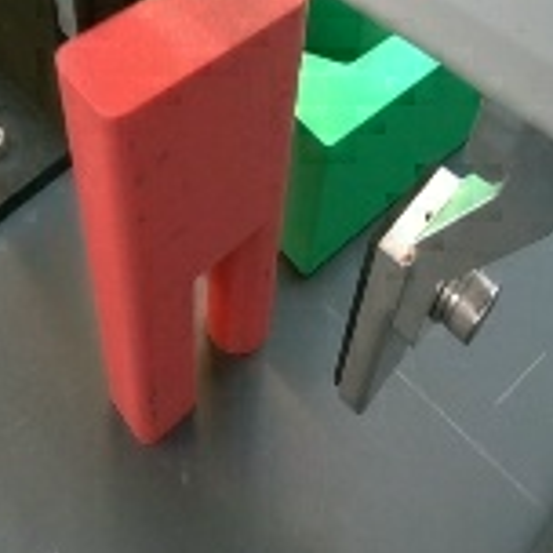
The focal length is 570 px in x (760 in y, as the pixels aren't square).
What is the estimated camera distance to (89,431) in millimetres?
185

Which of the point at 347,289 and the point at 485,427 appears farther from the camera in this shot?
the point at 347,289

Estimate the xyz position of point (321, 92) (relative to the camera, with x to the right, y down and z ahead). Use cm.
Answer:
(1.5, -4.8, 20.7)

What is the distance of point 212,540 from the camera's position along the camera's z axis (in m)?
0.17

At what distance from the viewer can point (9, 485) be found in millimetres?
172

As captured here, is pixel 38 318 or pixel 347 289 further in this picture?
pixel 347 289

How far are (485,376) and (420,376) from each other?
0.02 metres

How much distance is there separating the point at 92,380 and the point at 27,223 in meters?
0.07

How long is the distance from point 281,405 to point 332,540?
39mm

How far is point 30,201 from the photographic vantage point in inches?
9.24

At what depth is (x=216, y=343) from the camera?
0.684ft

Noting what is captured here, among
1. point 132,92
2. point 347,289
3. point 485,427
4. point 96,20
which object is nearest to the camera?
point 132,92

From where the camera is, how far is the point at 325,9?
0.26m

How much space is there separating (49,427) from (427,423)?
0.13 metres

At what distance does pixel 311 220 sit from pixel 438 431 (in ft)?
0.23

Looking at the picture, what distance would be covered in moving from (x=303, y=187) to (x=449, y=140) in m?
0.09

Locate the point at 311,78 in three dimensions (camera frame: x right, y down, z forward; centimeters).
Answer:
(1.2, -5.3, 21.0)

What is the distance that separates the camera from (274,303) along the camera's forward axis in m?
0.22

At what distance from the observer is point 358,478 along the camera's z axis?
0.19 meters

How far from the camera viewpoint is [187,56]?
0.12 m

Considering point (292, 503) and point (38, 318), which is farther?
point (38, 318)

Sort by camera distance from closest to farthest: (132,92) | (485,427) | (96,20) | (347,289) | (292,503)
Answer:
(132,92)
(96,20)
(292,503)
(485,427)
(347,289)

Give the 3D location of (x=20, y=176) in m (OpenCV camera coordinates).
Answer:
(-0.109, -0.032, 0.232)
